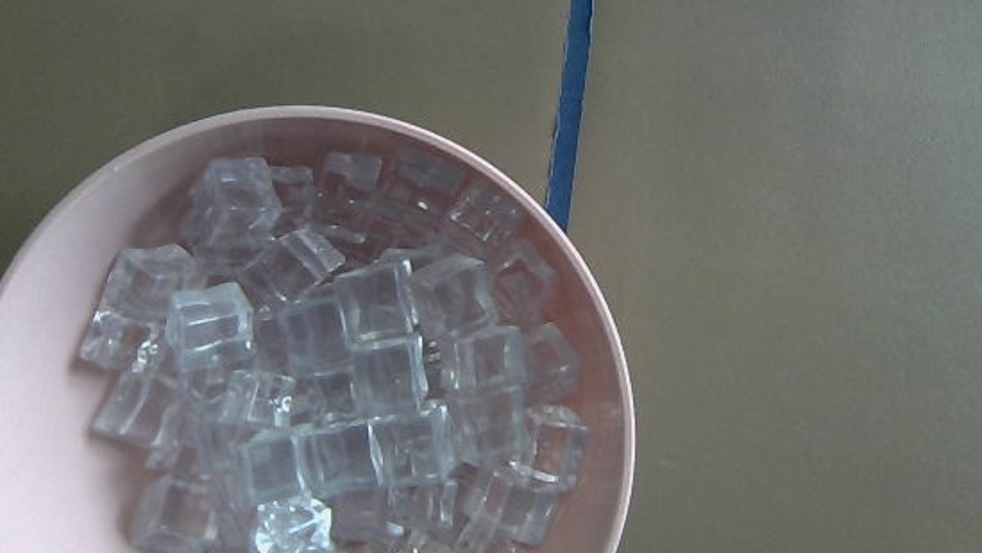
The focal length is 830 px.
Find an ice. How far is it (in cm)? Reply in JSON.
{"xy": [172, 523], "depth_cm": 29.5}
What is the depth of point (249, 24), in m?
0.34
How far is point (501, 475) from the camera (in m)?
0.29
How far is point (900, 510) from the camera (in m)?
0.35
